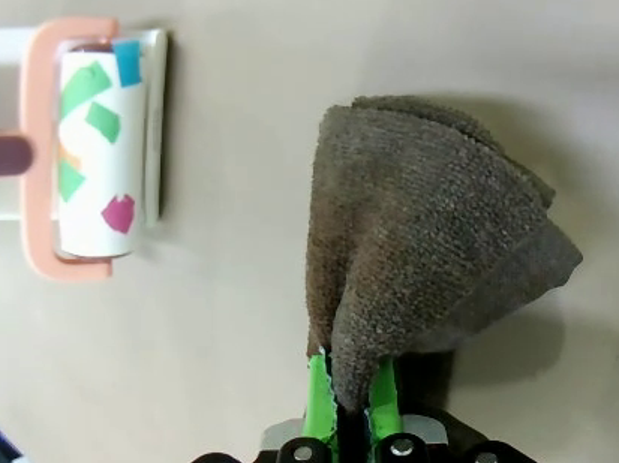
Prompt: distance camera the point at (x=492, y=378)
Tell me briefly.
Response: The point at (x=492, y=378) is at a depth of 20.8 centimetres.

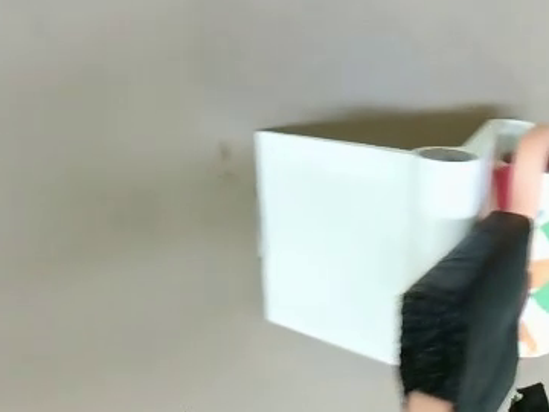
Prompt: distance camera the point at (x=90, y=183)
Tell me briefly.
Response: The point at (x=90, y=183) is at a depth of 26.1 centimetres.

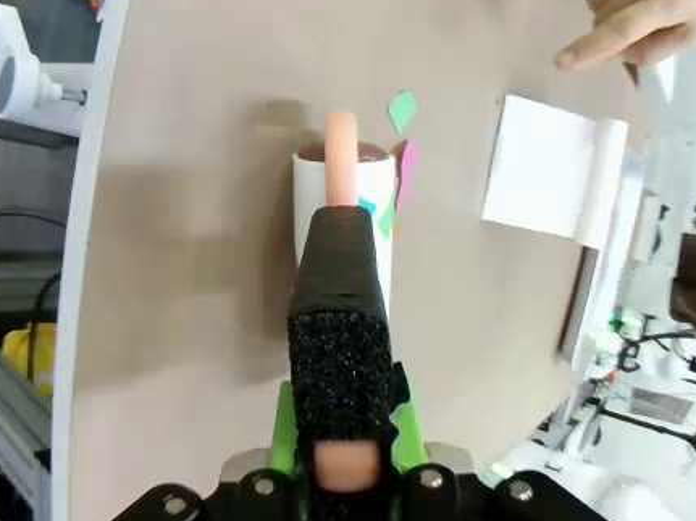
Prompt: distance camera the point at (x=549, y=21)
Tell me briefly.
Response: The point at (x=549, y=21) is at a depth of 50.1 centimetres.

